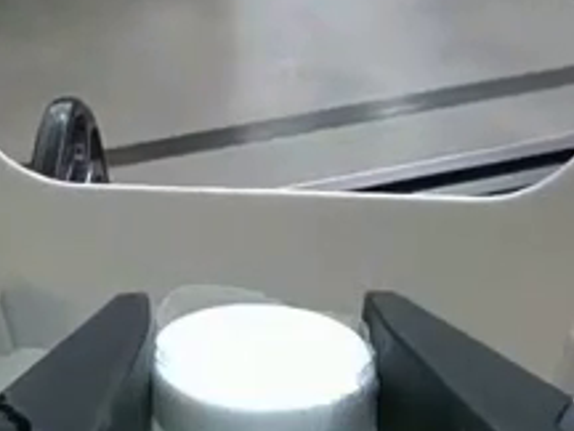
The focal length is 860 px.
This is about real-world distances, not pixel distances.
* **point (54, 163) / point (160, 97) distance:** 1.76 meters.
* **point (160, 97) z-depth:** 1.98 meters.
* **closer one (point (378, 403), point (54, 163)):** Point (378, 403).
* **deeper of point (391, 43) and point (548, 126):** Point (391, 43).
* **distance camera to point (352, 123):** 1.86 meters.
